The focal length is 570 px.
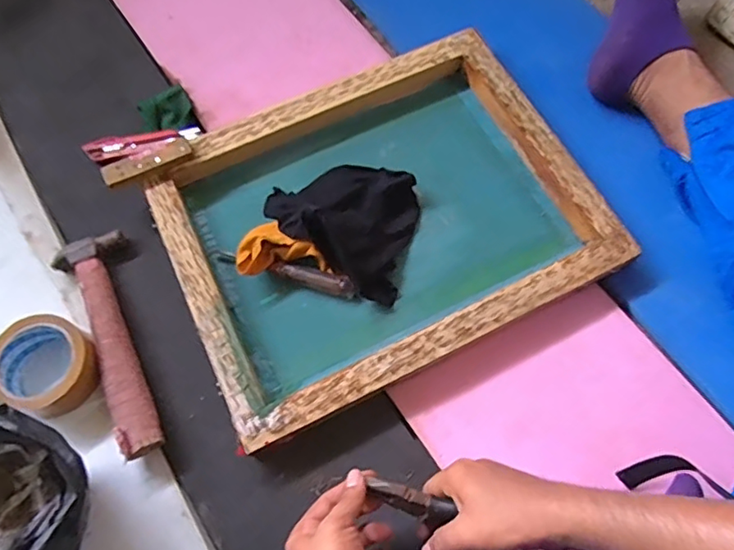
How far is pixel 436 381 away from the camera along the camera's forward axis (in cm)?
63.1

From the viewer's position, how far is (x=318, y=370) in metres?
0.64

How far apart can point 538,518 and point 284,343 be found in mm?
331

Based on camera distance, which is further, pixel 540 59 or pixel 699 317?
pixel 540 59

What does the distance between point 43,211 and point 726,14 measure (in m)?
0.93

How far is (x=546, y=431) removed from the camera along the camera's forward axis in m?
0.59

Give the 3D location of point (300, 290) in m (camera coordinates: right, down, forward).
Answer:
(-0.076, 0.018, 0.660)

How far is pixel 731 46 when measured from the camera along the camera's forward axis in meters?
0.80

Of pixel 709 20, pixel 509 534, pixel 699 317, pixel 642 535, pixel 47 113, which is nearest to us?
pixel 642 535

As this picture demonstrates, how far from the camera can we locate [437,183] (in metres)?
0.71

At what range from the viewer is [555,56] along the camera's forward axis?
2.562 ft

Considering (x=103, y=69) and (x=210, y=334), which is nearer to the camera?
(x=210, y=334)

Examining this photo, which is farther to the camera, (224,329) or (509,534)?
(224,329)

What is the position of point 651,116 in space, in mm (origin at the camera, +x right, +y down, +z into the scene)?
(354, -197, 711)

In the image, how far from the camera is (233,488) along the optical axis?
57.6 centimetres

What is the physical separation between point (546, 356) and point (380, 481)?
0.23 meters

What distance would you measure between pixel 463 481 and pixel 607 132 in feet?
1.62

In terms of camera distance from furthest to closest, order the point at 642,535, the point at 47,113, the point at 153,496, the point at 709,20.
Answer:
1. the point at 709,20
2. the point at 47,113
3. the point at 153,496
4. the point at 642,535

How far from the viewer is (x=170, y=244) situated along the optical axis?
643 millimetres

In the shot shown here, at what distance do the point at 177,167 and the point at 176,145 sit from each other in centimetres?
2.6

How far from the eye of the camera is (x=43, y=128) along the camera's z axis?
2.389 feet

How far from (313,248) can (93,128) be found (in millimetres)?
332

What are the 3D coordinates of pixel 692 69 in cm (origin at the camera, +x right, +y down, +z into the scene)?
(38.6, -24.4, 67.9)
